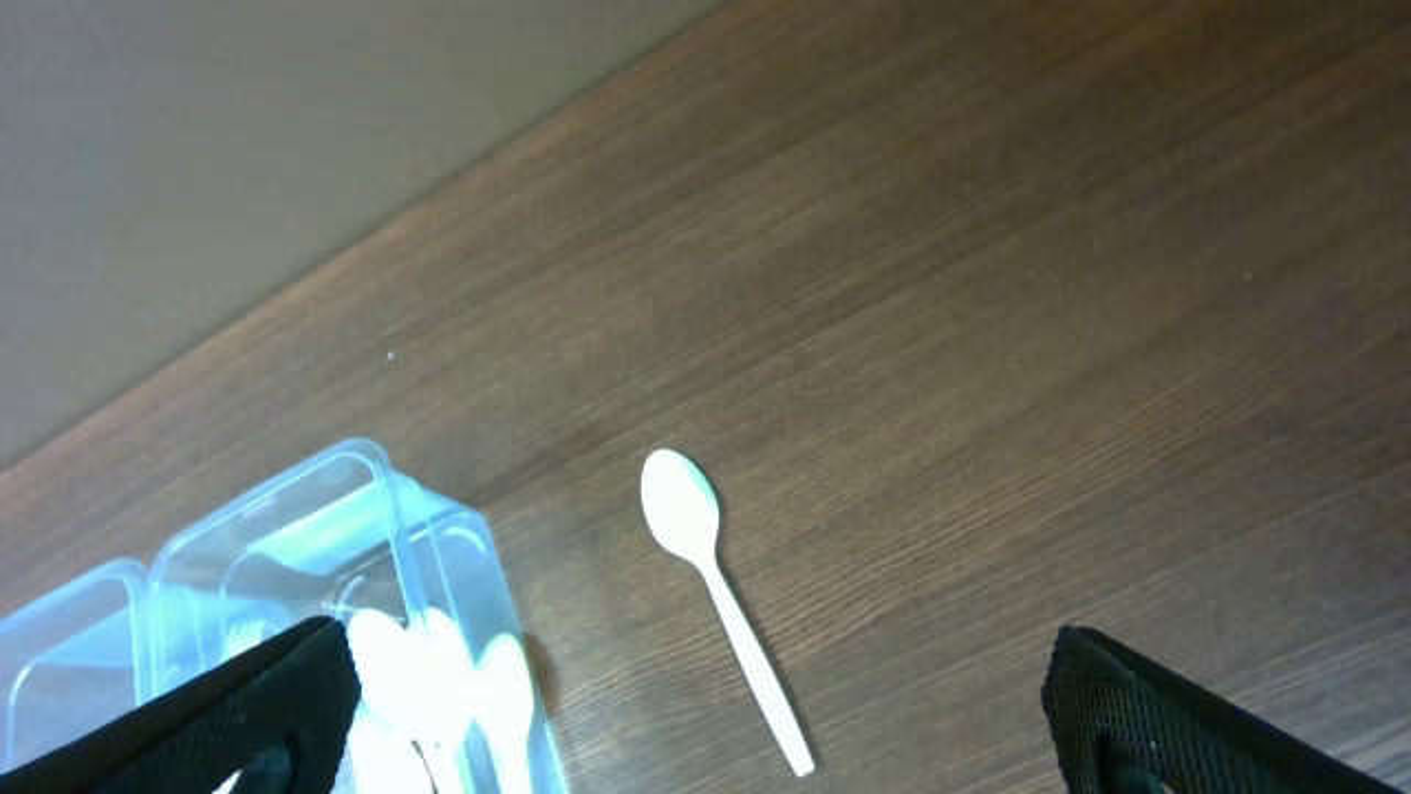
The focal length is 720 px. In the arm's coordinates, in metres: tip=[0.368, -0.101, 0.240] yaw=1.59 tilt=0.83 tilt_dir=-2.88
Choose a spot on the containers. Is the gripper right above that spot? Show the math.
Containers: pixel (457, 578)
Going straight down, the gripper lands at: (844, 668)
Offset right in the picture ≈ -0.204 m
Offset up in the picture ≈ 0.044 m
Picture right, in the arm's axes = (cos(yaw), sin(yaw)) = (cos(1.59), sin(1.59)) = (-0.019, 1.000)
Picture up, in the arm's axes = (-sin(yaw), cos(yaw)) = (-1.000, -0.019)
Move = offset right × picture right + offset up × picture up = -0.204 × (-0.019, 1.000) + 0.044 × (-1.000, -0.019) = (-0.040, -0.205) m
New position = tip + move = (0.368, -0.101) + (-0.040, -0.205) = (0.328, -0.306) m
Length of the move = √((-0.040)² + (-0.205)²) = 0.209 m
Lined up (within 0.02 m)? 0.209 ≥ 0.02, so no
